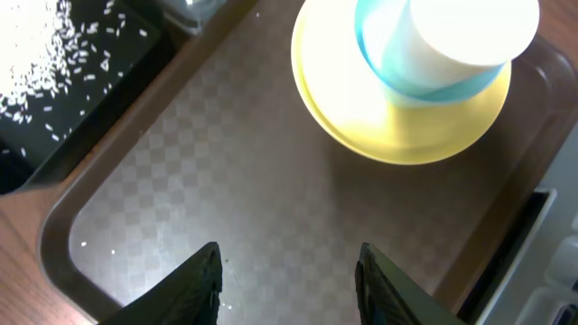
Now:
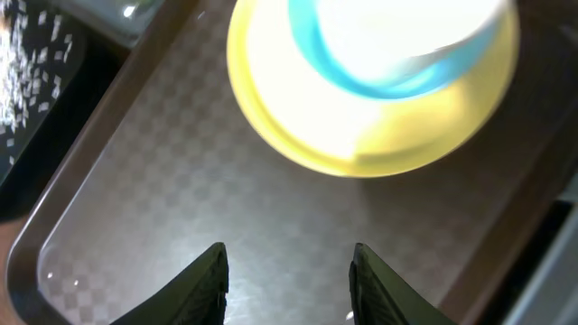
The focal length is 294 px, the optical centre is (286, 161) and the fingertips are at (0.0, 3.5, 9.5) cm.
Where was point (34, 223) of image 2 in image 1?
[71, 194]
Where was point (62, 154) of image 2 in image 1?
[107, 128]
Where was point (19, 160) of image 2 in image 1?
[75, 130]
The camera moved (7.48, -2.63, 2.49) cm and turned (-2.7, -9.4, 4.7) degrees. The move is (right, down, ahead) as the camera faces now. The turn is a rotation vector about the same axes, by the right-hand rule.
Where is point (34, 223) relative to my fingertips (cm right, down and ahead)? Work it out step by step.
In image 1: (71, 194)
Lens distortion: small
Without the rotation = (71, 194) rotated by (2.7, 9.4, -4.7) degrees = (141, 191)
Parallax in x = 141 - 34 = 107 px
Pixels from centre = 141 - 286 = -145 px
Depth = (focal length * move right - pixels from centre * move ahead) / parallax = (294 * 7.48 - (-145) * 2.49) / 107 = (2199.12 - (-361.05)) / 107 = 2560.17 / 107 = 23.9 cm
Right of the camera ~ -20.7 cm
Down from the camera ~ 5.1 cm
From the fingertips = (right, down, depth) - fingertips = (-20.7, 5.1, 23.9) - (0.0, 3.5, 9.5) = (-20.7, 1.6, 14.4) cm
Between the fingers? no
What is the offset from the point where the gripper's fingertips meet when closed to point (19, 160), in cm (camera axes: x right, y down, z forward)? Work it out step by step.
In image 1: (75, 130)
Lens distortion: small
Without the rotation = (75, 130) rotated by (2.7, 9.4, -4.7) degrees = (138, 134)
Parallax in x = 138 - 19 = 119 px
Pixels from centre = 138 - 286 = -148 px
Depth = (focal length * move right - pixels from centre * move ahead) / parallax = (294 * 7.48 - (-148) * 2.49) / 119 = (2199.12 - (-368.52)) / 119 = 2567.64 / 119 = 21.6 cm
Right of the camera ~ -19.9 cm
Down from the camera ~ -0.1 cm
From the fingertips = (right, down, depth) - fingertips = (-19.9, -0.1, 21.6) - (0.0, 3.5, 9.5) = (-19.9, -3.6, 12.1) cm
Between the fingers? no
